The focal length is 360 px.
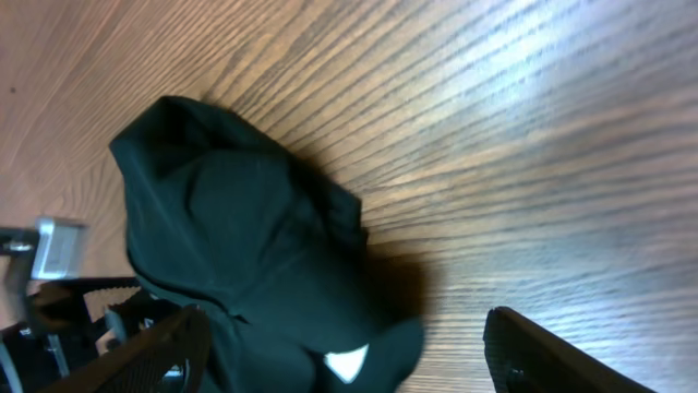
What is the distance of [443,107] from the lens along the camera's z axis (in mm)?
183

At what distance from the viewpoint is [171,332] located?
7.6 centimetres

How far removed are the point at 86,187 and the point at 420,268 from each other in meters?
0.39

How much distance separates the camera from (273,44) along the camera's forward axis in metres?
0.23

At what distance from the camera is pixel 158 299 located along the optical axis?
0.26 meters

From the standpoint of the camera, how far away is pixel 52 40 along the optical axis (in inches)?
14.01

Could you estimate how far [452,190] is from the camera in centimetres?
19.3

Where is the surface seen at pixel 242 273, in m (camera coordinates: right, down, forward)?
(-0.060, 0.046, 0.206)

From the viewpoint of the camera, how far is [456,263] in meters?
0.20

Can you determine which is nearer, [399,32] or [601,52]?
[601,52]

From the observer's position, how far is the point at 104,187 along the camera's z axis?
0.38 m

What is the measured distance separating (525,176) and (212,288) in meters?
0.18

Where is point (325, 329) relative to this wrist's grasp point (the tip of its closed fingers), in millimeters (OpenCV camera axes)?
(-11, 39, 100)

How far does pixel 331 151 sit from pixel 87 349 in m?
0.22

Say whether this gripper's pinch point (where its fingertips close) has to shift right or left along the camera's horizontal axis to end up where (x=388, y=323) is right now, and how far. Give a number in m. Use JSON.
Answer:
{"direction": "right", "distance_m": 0.024}

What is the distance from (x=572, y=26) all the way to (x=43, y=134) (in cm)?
53.6

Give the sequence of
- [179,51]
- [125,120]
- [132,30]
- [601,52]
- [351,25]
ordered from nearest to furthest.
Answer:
[601,52] < [351,25] < [179,51] < [132,30] < [125,120]

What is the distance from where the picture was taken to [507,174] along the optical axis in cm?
17.7

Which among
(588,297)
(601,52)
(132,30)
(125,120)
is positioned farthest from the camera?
(125,120)

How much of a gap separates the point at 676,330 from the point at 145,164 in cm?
29.0

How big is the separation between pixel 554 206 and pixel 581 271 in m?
0.04

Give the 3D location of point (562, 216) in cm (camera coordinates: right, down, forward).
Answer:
(10.4, 1.0, 16.9)

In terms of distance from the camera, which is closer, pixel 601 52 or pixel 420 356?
pixel 601 52

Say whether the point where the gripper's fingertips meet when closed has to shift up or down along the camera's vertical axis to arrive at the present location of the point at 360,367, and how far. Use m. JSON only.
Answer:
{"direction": "down", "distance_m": 0.069}

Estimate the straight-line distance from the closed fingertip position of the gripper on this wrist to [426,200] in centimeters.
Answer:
12.1

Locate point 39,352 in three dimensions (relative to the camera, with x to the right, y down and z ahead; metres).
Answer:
(-0.201, 0.103, 0.230)
